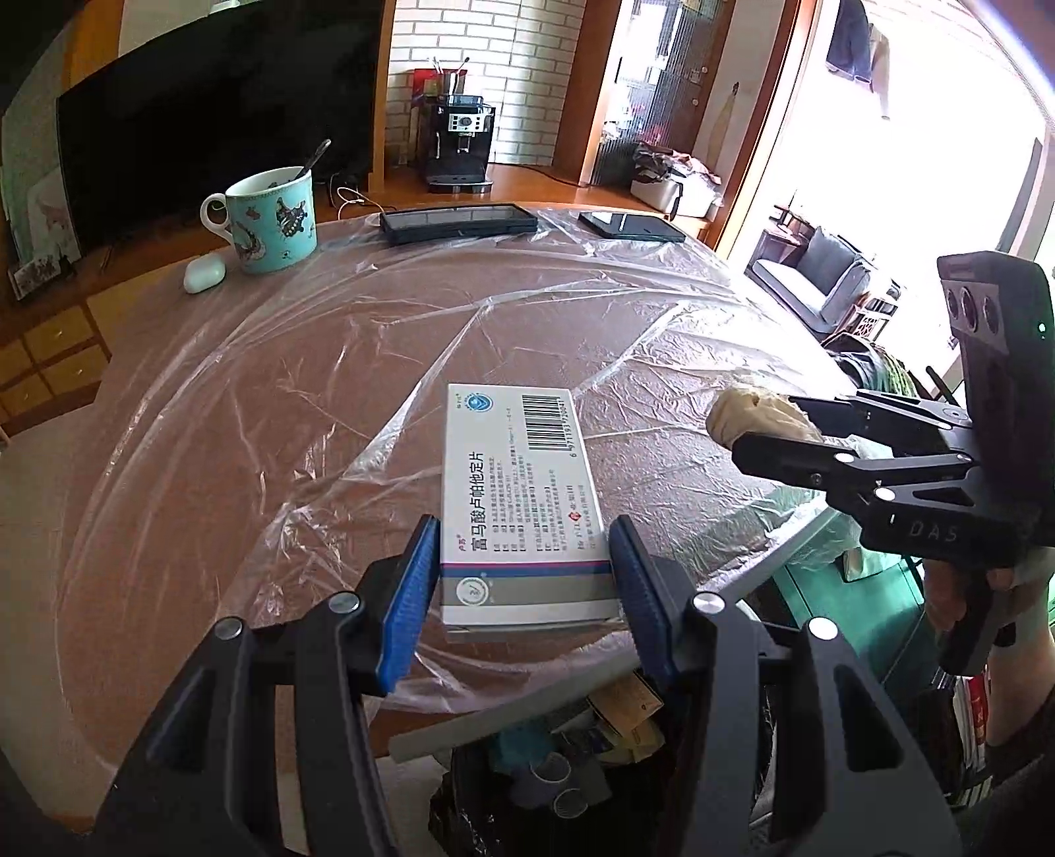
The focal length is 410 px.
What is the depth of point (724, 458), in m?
0.235
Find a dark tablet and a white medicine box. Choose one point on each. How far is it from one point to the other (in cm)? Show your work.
Dark tablet: at (458, 223), depth ≈ 34.8 cm
White medicine box: at (521, 488), depth ≈ 12.3 cm
Gap across the image ≈ 22.3 cm
Depth gap = 34.8 - 12.3 = 22.5 cm
Straight-line distance = sqrt(gap across the image^2 + depth gap^2) = sqrt(22.3^2 + 22.5^2) = 31.7 cm
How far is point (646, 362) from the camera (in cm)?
27.9
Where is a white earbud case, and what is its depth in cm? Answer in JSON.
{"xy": [204, 273], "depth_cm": 26.0}
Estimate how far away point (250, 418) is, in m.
0.194
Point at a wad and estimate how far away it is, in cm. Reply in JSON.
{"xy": [758, 418], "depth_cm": 14.6}
